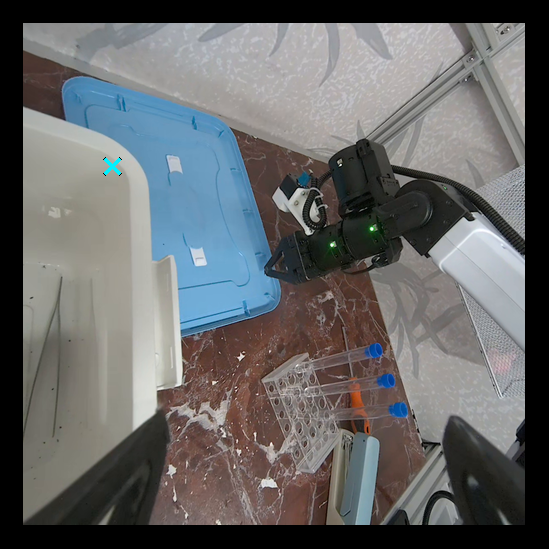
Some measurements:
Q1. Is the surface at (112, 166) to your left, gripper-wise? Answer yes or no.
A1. yes

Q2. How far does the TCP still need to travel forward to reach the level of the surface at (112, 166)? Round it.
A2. ~15cm

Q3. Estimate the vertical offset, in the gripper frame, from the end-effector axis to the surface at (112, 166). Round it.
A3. up by 6cm

